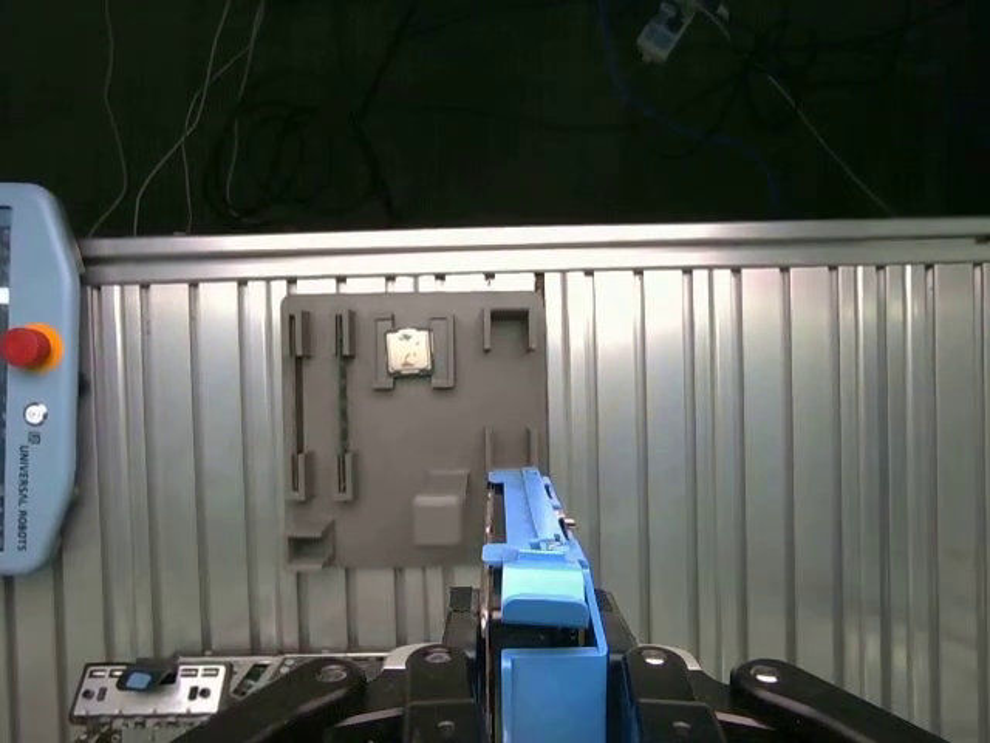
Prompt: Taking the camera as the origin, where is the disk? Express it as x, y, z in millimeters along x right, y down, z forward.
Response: [9, 42, 129]

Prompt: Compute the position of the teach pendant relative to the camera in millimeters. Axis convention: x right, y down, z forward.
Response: [-348, 7, 454]

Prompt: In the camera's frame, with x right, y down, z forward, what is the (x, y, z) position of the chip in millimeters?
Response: [-69, -20, 473]

